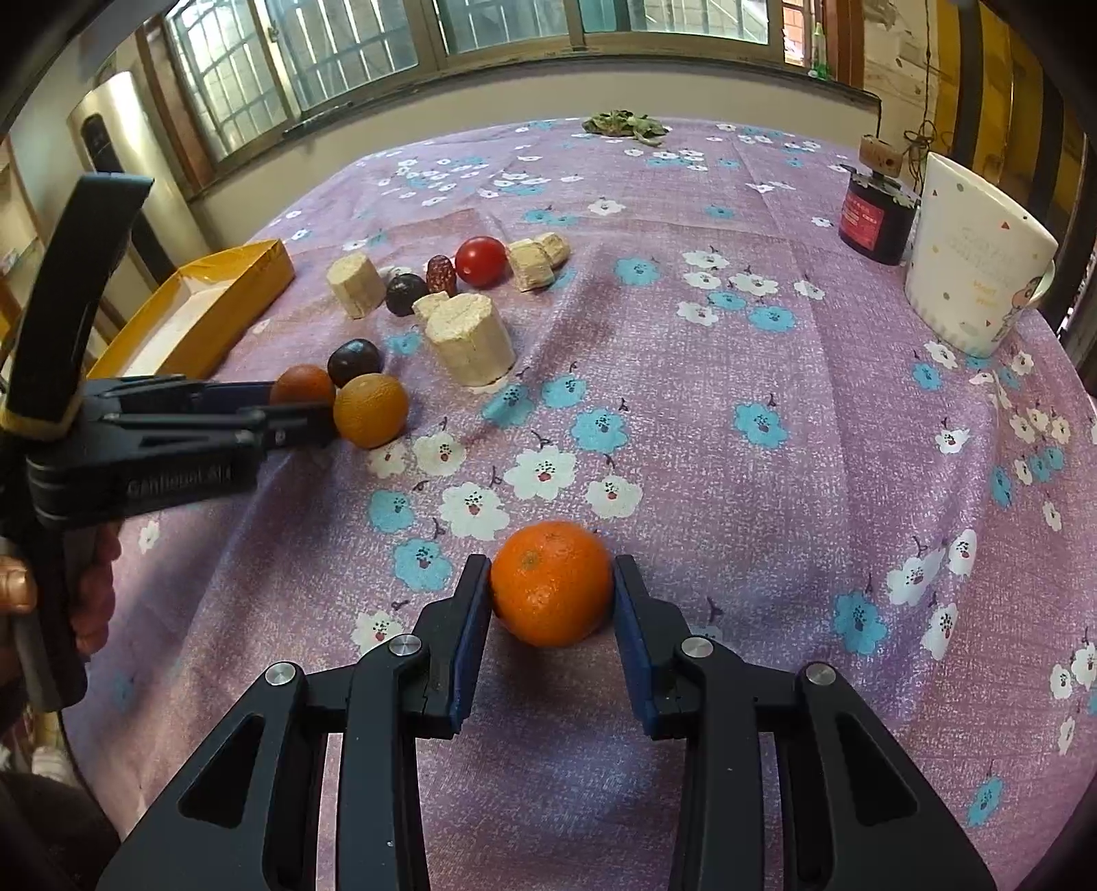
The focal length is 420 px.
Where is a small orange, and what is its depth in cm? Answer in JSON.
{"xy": [550, 574], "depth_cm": 10.0}
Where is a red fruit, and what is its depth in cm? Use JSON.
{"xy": [481, 258], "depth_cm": 20.9}
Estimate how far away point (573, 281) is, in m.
0.207
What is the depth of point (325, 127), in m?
0.994
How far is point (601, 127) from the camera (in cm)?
41.7
